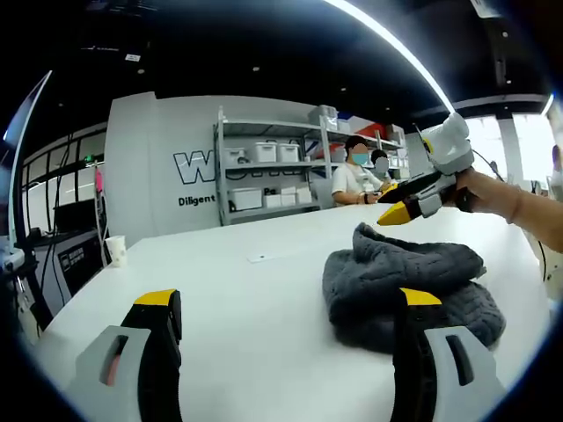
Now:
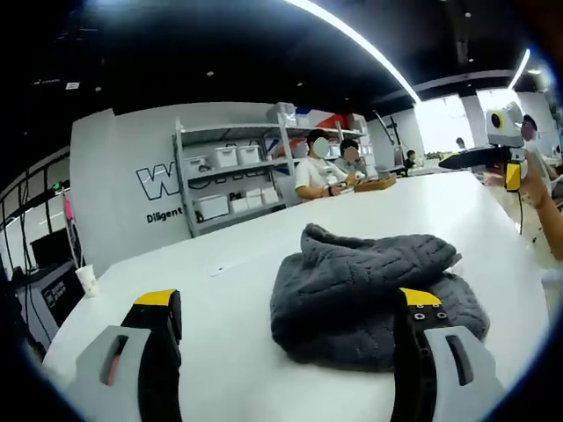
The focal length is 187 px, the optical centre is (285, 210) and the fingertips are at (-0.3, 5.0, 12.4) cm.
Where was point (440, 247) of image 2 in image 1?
[471, 257]
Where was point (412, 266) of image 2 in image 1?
[450, 268]
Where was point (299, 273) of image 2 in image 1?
[354, 265]
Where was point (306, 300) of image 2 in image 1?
[367, 285]
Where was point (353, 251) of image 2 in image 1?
[402, 249]
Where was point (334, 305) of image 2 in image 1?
[390, 292]
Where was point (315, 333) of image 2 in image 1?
[369, 318]
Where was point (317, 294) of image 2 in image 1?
[376, 281]
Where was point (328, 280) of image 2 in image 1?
[386, 270]
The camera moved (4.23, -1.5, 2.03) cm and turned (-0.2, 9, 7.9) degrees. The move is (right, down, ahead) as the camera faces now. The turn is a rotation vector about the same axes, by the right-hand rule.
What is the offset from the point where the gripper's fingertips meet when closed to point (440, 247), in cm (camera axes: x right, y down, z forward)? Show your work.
Match in image 1: (471, 257)
Lens distortion: too large to triangulate
Depth by eye ≈ 14.8 cm
Right of the camera ≈ 16.9 cm
Down from the camera ≈ 4.0 cm
From the fingertips = (right, down, depth) − fingertips = (16.9, 4.0, 14.8) − (-0.3, 5.0, 12.4) = (17.2, -1.0, 2.4) cm
Between the fingers? no
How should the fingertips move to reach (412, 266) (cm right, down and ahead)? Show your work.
Match in image 1: (450, 268)
Lens distortion: noticeable, but triangulation still works here
Without the rotation = (450, 268) rotated by (0.2, -9, -7.9) degrees = (409, 242)
Shift in y = 242 − 266 = -24 px
Pixels from centre = 242 − 210 = 32 px
Depth = (focal length × move down − pixels from centre × move ahead) / shift = (187 × (-1.5) − 32 × 2.03) / (-24) = (-280.5 − 64.96) / (-24) = -345.46 / (-24) = 14.4 cm
Right of the camera ≈ 12.3 cm
Down from the camera ≈ 5.4 cm
From the fingertips = (right, down, depth) − fingertips = (12.3, 5.4, 14.4) − (-0.3, 5.0, 12.4) = (12.6, 0.4, 2.0) cm
Between the fingers? no
